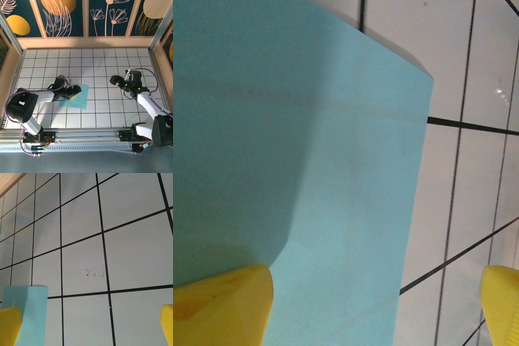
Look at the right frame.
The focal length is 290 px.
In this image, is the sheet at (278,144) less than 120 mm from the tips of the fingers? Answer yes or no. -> yes
